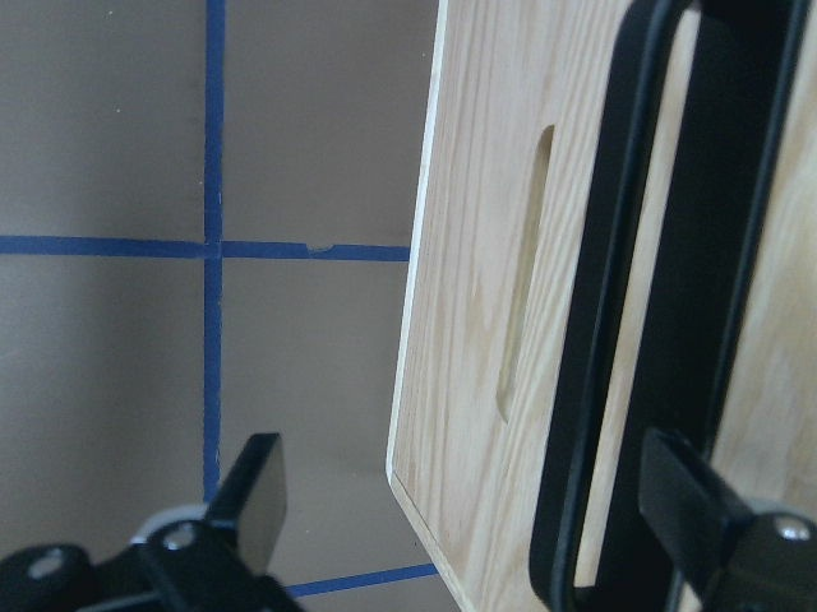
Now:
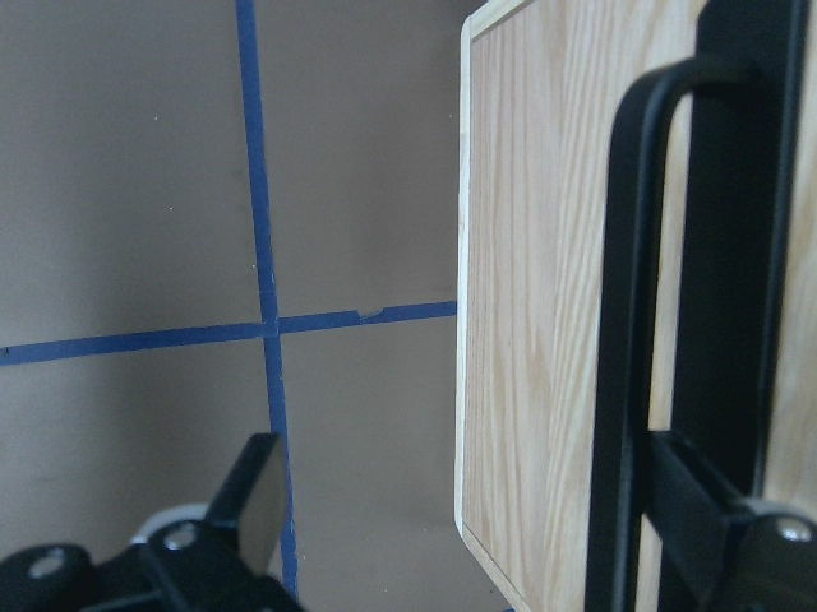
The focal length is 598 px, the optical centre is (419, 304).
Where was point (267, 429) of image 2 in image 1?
[200, 353]
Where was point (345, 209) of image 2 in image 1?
[303, 136]
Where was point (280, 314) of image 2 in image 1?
[224, 236]
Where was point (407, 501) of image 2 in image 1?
[339, 444]
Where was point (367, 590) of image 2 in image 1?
[288, 529]
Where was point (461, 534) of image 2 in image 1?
[389, 482]
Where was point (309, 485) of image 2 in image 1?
[239, 416]
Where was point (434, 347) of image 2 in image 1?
[382, 291]
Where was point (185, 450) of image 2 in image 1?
[112, 366]
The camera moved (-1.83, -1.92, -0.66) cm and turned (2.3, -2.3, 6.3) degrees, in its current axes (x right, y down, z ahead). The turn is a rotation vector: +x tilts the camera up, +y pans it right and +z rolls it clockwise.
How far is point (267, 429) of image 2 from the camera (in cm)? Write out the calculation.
In image 1: (200, 353)
Lens distortion: small
Without the rotation = (200, 353) rotated by (-2.3, 2.3, -6.3) degrees = (234, 399)
Shift in x = 234 - 267 = -33 px
Pixels from centre = 234 - 419 = -185 px
Depth = (focal length × move right - pixels from centre × move ahead) / shift = (598 × (-1.83) - (-185) × (-0.66)) / (-33) = (-1094.34 - 122.1) / (-33) = -1216.44 / (-33) = 36.9 cm
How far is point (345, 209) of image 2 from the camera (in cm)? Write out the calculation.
In image 1: (303, 136)
Lens distortion: small
Without the rotation = (303, 136) rotated by (-2.3, 2.3, -6.3) degrees = (313, 175)
Shift in y = 175 - 209 = -34 px
Pixels from centre = 175 - 304 = -129 px
Depth = (focal length × move down - pixels from centre × move ahead) / shift = (598 × (-1.92) - (-129) × (-0.66)) / (-34) = (-1148.16 - 85.14) / (-34) = -1233.3 / (-34) = 36.3 cm
